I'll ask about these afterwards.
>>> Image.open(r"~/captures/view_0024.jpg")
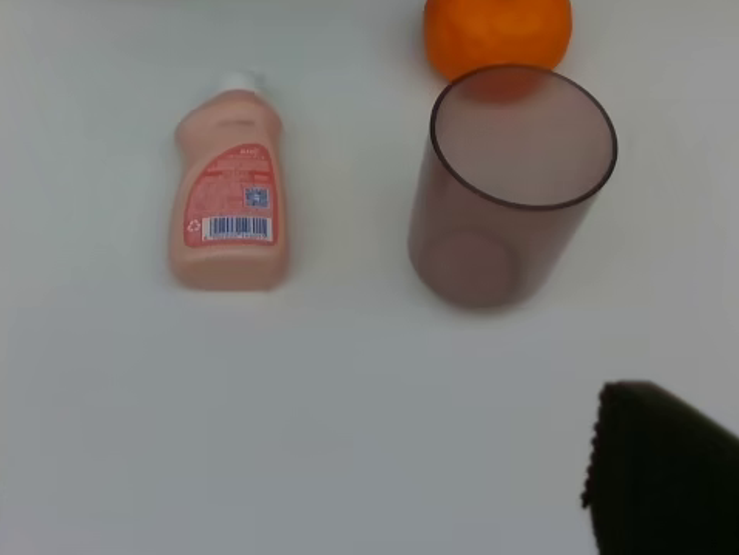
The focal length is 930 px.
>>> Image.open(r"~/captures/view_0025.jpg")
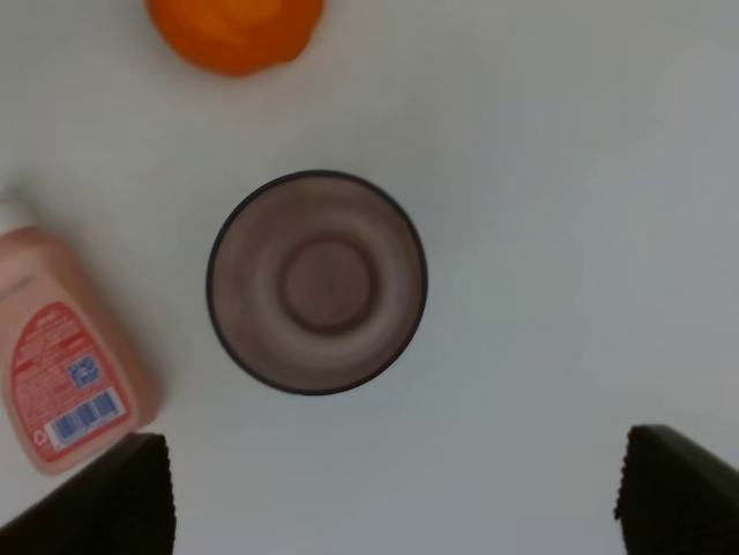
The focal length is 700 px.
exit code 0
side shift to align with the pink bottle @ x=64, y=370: 12.7 cm left.
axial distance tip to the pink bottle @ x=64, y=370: 14.5 cm.
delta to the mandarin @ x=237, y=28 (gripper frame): 5.5 cm left, 6.0 cm up, 18.4 cm forward.
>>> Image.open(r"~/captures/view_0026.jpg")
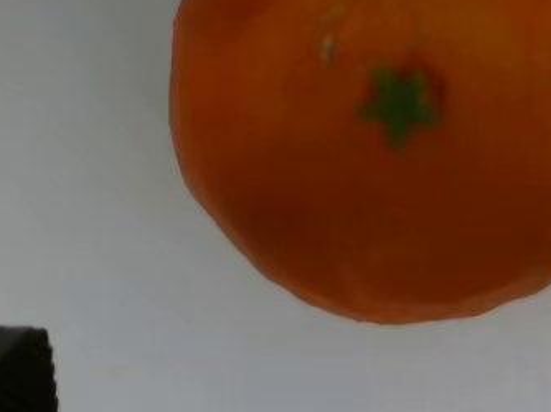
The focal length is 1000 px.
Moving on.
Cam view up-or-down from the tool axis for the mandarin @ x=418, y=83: Up.
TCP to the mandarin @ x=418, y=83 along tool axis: 1.9 cm.
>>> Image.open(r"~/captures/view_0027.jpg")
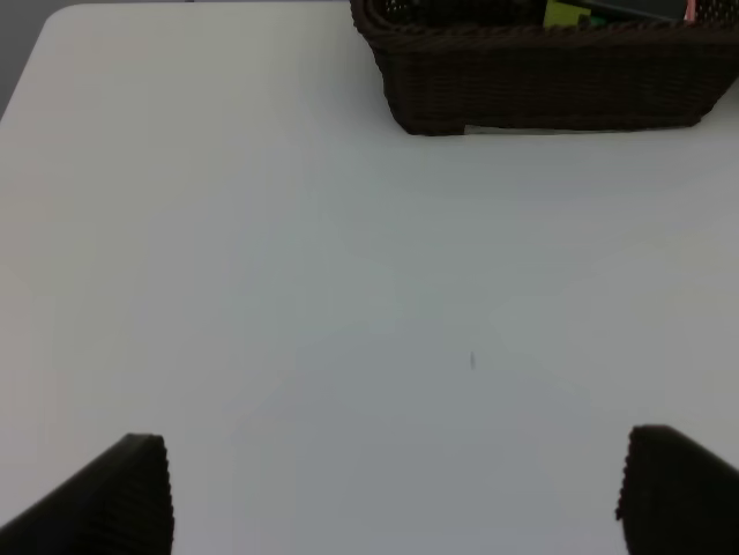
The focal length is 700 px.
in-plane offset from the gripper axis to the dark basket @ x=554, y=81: 12.7 cm right, 1.1 cm up.
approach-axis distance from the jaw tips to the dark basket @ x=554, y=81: 41.3 cm.
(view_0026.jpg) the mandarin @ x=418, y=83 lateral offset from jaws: 0.4 cm right.
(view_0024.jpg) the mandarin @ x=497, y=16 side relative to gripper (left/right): Right.
